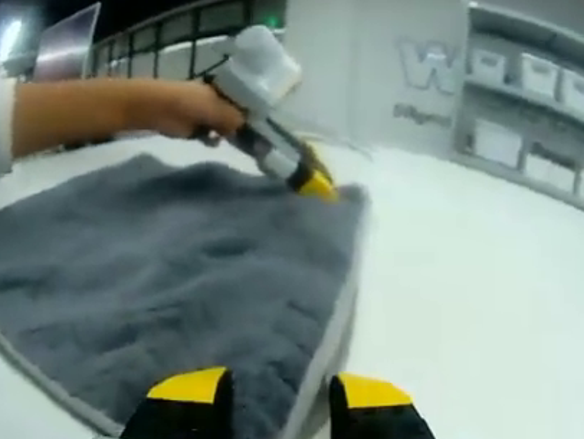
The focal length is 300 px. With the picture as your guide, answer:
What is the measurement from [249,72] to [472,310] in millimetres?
268

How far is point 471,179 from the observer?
708 mm

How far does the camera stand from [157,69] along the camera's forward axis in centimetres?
442.9

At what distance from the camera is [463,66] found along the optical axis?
5.243 feet

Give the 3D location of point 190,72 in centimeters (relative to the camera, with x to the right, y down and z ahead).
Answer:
(-152.0, -229.0, 414.5)

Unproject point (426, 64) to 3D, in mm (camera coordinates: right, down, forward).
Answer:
(1191, -1361, 2242)

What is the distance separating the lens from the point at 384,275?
22.3cm

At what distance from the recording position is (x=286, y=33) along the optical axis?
2.564 metres

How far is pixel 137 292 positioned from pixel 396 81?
2.803 metres

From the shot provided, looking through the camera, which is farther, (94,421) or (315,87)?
(315,87)

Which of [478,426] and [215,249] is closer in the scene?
[478,426]

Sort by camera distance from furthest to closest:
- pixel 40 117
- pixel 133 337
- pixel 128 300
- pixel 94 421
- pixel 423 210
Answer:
pixel 423 210 → pixel 40 117 → pixel 128 300 → pixel 133 337 → pixel 94 421

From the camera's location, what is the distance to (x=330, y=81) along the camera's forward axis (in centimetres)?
257.6

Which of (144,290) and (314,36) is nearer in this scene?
(144,290)

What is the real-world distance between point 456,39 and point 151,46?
15.471 feet

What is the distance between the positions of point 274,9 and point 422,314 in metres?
4.078

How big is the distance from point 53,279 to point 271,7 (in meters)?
4.112

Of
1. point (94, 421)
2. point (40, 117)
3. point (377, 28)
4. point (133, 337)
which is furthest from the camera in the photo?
point (377, 28)

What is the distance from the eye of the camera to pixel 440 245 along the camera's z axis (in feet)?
0.944

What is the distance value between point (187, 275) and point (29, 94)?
22.1cm

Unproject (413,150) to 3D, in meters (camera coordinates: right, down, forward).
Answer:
(1.089, -0.621, 2.536)

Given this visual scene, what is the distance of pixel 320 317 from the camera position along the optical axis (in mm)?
145

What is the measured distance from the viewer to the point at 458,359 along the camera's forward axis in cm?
14.2
